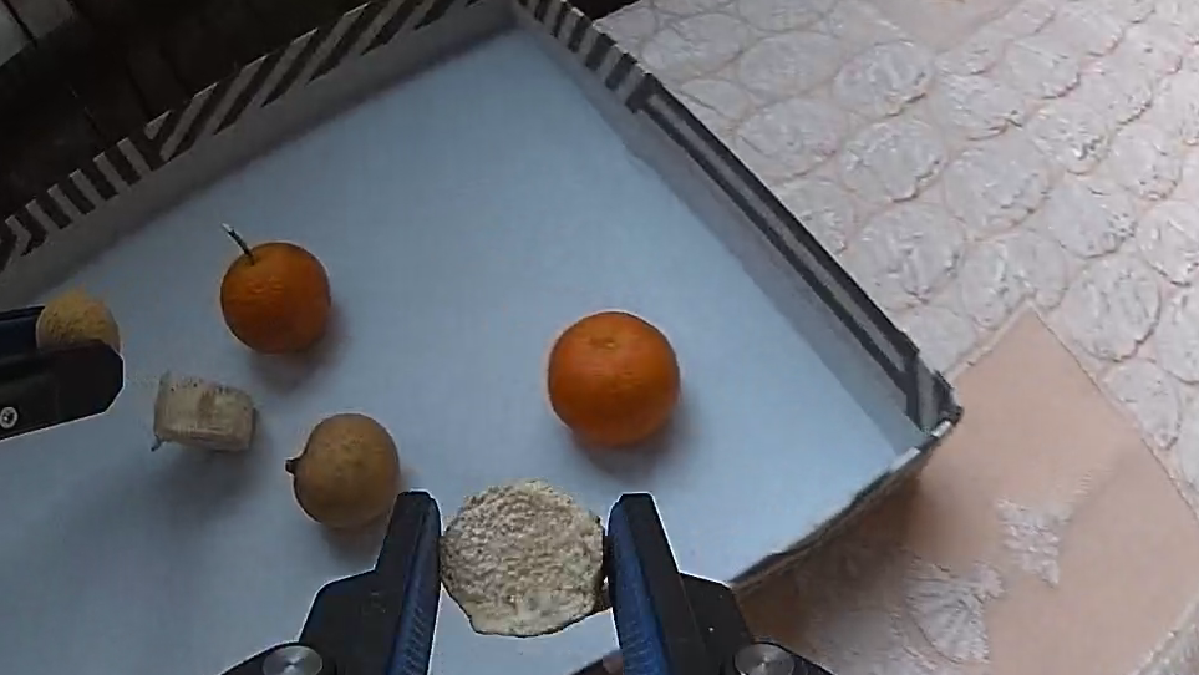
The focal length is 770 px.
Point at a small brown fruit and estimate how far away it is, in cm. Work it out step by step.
Pixel: (347, 465)
Opposite edges: (328, 417), (363, 525)
Span in the image = sqrt((363 - 328)^2 + (525 - 417)^2) = 114 px
Actual span ≈ 2.8 cm
Depth = focal length * actual span / span in the image = 770 * 2.8 / 114 = 18.9 cm
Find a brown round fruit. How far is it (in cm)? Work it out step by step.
Pixel: (270, 290)
Opposite edges: (266, 352), (284, 243)
Span in the image = sqrt((284 - 266)^2 + (352 - 243)^2) = 110 px
Actual span ≈ 3.1 cm
Depth = focal length * actual span / span in the image = 770 * 3.1 / 110 = 21.7 cm
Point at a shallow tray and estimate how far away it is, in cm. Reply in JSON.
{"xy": [486, 173], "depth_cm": 24.9}
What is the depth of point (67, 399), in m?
0.16
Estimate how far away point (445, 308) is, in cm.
22.4
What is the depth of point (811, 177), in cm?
22.6
